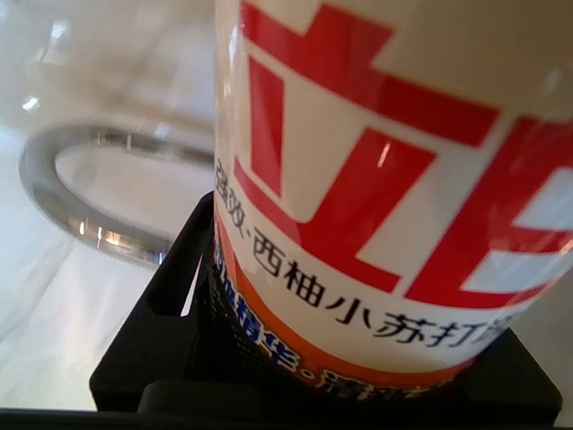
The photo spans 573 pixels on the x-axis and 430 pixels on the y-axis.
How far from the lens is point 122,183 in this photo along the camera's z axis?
1.569 feet

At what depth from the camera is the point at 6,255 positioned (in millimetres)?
464

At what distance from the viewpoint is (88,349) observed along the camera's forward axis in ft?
1.963

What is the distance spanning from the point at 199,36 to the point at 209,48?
16 mm

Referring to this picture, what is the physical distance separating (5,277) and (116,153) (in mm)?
224

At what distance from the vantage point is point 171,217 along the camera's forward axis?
0.537 metres

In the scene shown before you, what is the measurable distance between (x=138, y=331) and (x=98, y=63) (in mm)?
406

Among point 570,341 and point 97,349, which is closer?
point 570,341

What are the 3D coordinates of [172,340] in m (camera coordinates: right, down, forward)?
(-0.022, 0.025, 0.074)

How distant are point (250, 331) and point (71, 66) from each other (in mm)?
425

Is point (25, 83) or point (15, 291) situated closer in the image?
point (25, 83)

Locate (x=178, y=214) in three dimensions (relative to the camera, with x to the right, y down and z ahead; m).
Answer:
(-0.153, -0.001, 0.538)

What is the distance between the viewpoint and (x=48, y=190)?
240 millimetres

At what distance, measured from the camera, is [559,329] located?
47.6 centimetres

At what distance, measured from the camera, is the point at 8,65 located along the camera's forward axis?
14.79 inches

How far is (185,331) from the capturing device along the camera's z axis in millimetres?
76

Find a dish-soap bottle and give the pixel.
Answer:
(390, 180)
